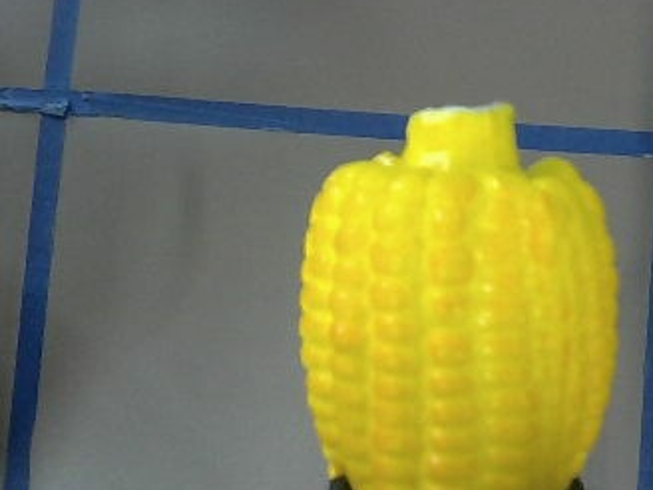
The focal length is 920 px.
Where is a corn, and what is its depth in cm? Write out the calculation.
Pixel: (458, 321)
Opposite edges: (309, 390), (608, 390)
Apparent size = 608 − 309 = 299 px
True size ≈ 4.4 cm
Depth = focal length × true size ÷ apparent size = 920 × 4.4 ÷ 299 = 13.5 cm
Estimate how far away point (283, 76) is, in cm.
36.1
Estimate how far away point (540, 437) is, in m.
0.130
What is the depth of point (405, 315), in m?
0.127
